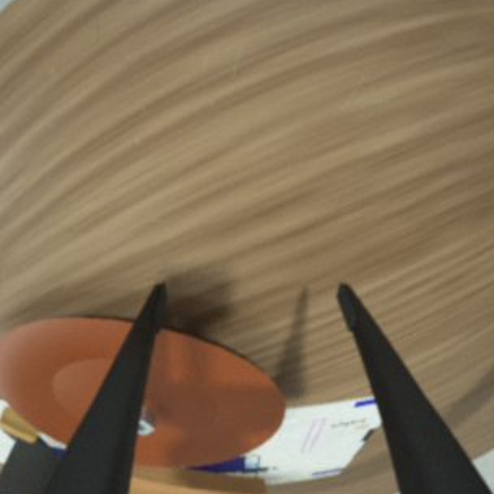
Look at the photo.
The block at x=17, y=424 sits 0.287 m from the gripper's fingertips.
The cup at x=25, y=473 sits 0.347 m from the gripper's fingertips.
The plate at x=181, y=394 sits 0.132 m from the gripper's fingertips.
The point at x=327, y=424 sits 0.223 m from the gripper's fingertips.
